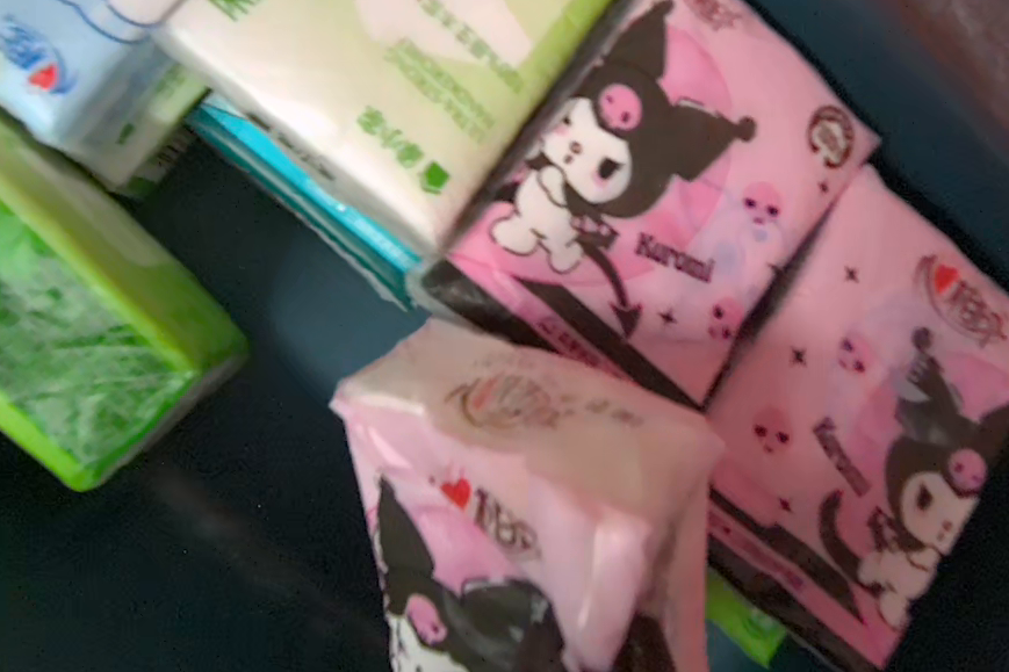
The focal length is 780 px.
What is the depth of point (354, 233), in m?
0.149
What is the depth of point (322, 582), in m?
0.168
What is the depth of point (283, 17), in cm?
12.0
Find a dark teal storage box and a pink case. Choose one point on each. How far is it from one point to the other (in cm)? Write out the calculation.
Dark teal storage box: pixel (142, 631), depth ≈ 12.9 cm
Pink case: pixel (885, 375), depth ≈ 14.3 cm
Offset in the image plane ≈ 13.4 cm
Depth offset = 14.3 - 12.9 = 1.4 cm
Distance = √(offset in the image plane² + depth offset²) = √(13.4² + 1.4²) = 13.5 cm
